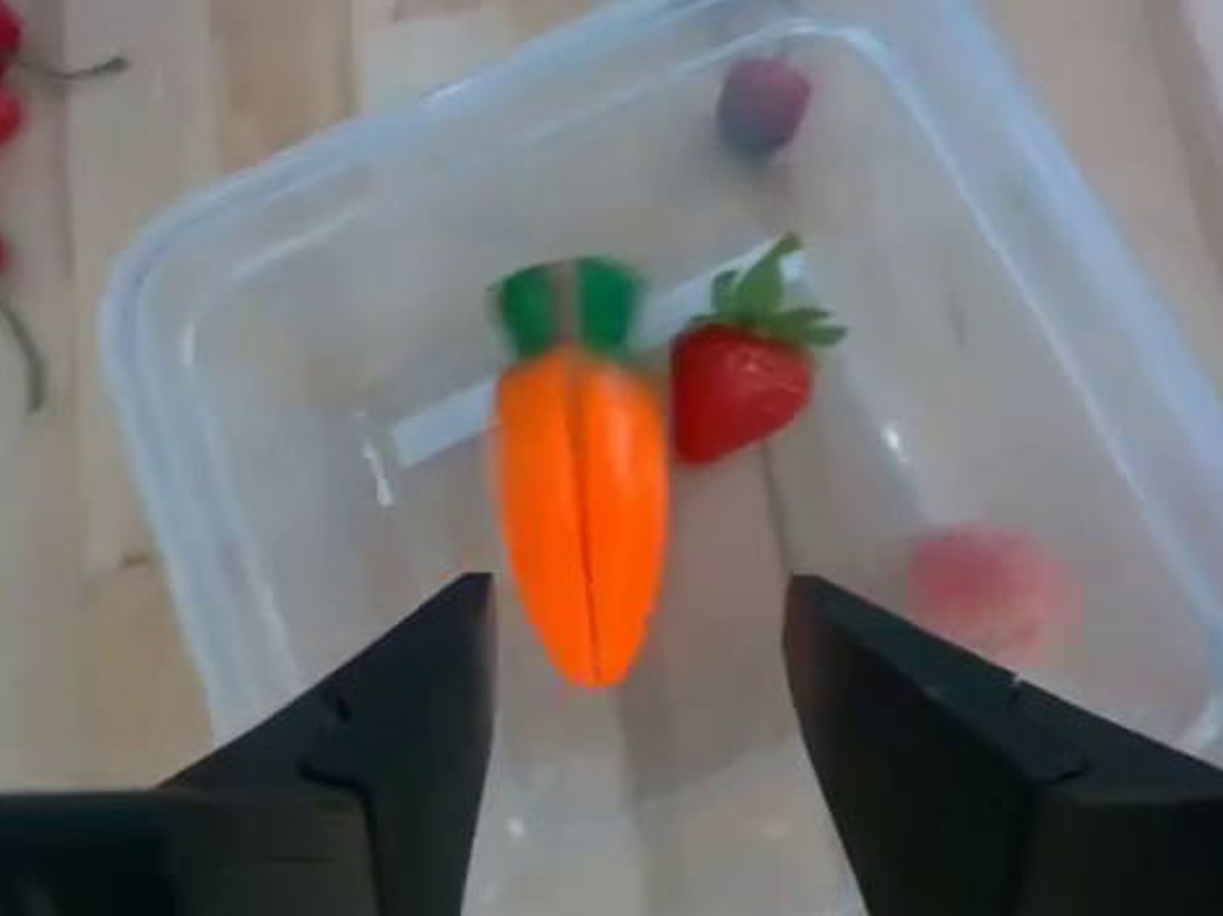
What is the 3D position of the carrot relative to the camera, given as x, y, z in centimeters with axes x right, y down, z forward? (-0.1, -1.1, 17.0)
